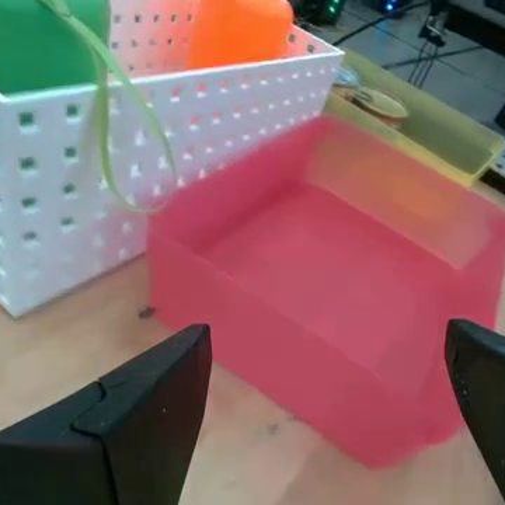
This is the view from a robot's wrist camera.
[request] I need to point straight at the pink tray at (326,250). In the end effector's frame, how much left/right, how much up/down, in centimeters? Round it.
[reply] You'd move 2 centimetres right and 7 centimetres down.
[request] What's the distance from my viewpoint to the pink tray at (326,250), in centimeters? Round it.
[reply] 37 centimetres from the camera.
